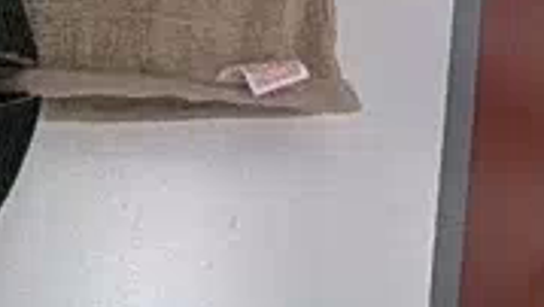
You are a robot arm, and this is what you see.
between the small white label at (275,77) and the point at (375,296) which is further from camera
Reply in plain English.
That's the point at (375,296).

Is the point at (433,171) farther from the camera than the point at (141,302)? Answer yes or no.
Yes.

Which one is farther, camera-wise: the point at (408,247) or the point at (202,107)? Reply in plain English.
Farther: the point at (408,247)

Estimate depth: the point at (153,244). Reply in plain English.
Approximately 25.0 centimeters.

